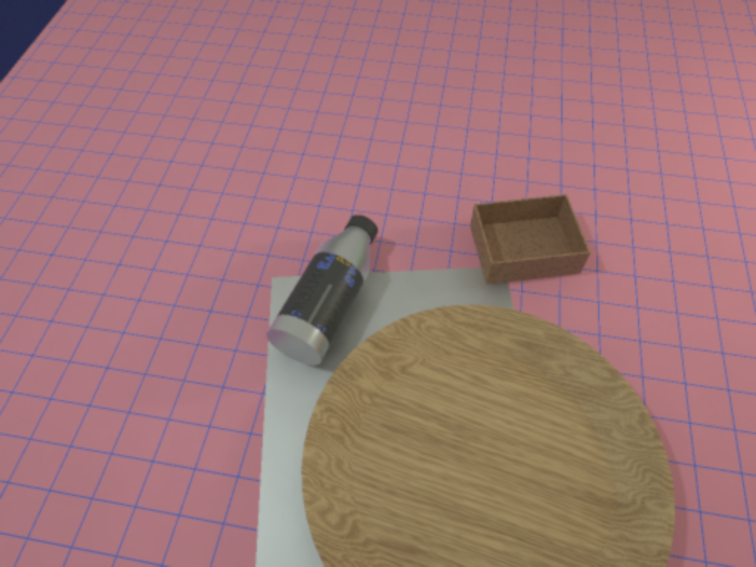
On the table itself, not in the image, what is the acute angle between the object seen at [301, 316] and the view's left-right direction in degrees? 66 degrees
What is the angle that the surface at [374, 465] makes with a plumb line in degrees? 90 degrees
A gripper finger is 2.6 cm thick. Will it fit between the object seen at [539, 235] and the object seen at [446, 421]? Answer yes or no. Yes
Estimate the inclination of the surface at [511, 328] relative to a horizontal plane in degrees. 29 degrees
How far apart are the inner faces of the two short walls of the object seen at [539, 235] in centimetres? 8.9 cm
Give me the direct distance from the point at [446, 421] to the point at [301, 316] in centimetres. 14.6 cm
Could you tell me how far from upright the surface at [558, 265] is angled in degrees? 0 degrees
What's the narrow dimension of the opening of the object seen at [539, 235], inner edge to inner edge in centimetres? 6.8 cm
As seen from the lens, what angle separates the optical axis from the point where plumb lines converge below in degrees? 33 degrees
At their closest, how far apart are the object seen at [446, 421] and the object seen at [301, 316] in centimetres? 1.6 cm
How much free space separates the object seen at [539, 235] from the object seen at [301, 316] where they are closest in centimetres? 9.5 cm
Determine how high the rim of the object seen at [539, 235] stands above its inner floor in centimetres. 3.2 cm
